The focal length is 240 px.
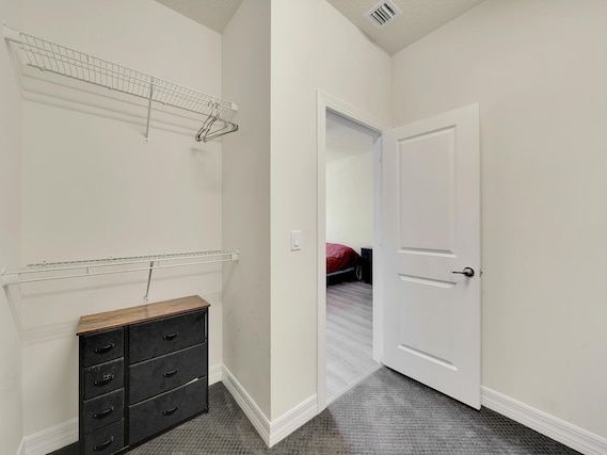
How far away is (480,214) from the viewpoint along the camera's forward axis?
1647 mm

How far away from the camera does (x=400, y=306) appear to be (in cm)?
203

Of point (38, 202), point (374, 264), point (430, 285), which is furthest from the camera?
point (374, 264)

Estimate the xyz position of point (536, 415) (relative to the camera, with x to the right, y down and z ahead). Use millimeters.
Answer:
(1452, 1168, 1430)

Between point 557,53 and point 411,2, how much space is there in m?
0.97

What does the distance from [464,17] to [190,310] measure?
281 centimetres

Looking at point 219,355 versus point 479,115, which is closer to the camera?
point 479,115

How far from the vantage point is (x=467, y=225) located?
1.63 m

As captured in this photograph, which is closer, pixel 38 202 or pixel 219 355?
pixel 38 202

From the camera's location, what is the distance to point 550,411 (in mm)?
1386

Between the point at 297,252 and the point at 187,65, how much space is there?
1.64 meters

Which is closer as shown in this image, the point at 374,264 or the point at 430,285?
the point at 430,285

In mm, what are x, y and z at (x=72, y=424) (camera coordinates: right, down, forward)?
(-1330, 1144, 1507)

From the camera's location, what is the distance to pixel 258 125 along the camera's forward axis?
154 centimetres

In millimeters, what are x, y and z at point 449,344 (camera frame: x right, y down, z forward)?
(1075, 857, 1719)

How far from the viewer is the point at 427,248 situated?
184 cm

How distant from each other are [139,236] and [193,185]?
50 cm

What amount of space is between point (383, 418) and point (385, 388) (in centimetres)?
31

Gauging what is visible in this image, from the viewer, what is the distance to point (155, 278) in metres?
1.77

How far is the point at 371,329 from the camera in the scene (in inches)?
114

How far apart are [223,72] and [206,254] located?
56.9 inches

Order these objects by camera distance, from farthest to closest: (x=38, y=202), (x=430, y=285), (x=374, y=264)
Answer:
(x=374, y=264) > (x=430, y=285) > (x=38, y=202)

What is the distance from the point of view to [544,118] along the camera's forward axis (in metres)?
1.40
